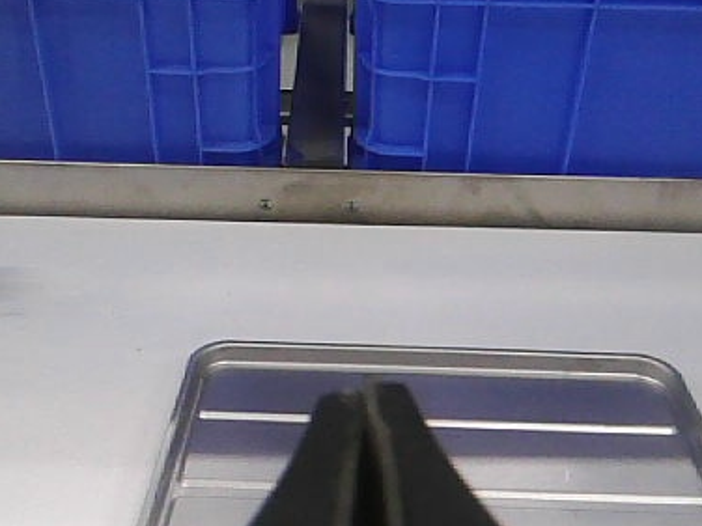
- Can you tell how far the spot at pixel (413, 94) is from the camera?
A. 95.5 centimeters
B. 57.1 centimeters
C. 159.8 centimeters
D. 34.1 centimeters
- B
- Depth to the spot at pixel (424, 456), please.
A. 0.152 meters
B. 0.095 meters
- B
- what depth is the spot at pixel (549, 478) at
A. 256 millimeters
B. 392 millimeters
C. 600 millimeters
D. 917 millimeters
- B
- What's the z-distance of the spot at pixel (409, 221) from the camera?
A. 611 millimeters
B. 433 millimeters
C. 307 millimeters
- A
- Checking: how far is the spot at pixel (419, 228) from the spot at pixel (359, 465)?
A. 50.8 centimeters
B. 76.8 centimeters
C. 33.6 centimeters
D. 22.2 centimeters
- A
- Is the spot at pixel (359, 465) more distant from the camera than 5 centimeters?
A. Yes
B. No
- A
